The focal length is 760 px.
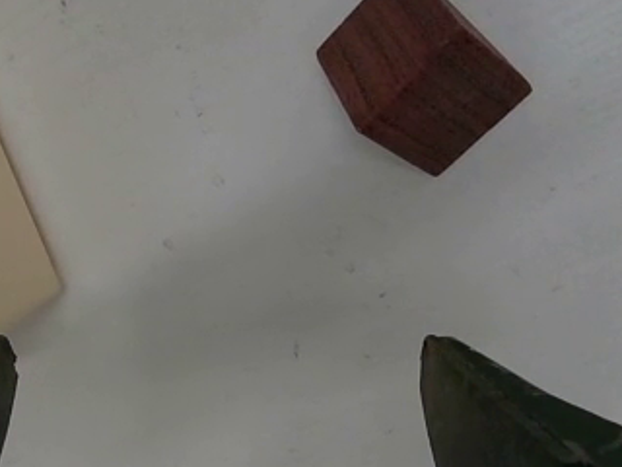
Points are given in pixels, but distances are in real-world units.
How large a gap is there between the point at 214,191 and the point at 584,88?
0.298ft

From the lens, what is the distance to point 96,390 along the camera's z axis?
22.9 centimetres

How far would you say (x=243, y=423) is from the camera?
0.217 m

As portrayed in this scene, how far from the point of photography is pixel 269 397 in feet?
0.698

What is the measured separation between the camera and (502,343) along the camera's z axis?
0.624 feet

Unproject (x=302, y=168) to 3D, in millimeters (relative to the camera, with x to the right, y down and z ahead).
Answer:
(-2, -16, 191)

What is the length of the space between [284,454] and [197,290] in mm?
54

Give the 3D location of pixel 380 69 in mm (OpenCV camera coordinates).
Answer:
(14, -35, 166)

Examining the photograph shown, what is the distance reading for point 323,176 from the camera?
19.0 centimetres

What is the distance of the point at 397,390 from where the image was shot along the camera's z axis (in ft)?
0.661

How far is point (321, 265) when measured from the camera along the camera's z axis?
197 mm

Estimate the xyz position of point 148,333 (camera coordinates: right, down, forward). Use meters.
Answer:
(-0.047, 0.029, 0.218)

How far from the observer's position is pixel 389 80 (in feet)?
0.536

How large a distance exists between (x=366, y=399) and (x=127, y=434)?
7.8 cm

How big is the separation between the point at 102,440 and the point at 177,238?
0.250 ft

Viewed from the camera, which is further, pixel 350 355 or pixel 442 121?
pixel 350 355

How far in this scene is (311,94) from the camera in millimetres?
185

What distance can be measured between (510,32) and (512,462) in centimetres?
10.2

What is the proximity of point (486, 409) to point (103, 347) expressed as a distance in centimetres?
14.3

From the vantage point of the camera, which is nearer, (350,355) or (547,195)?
(547,195)
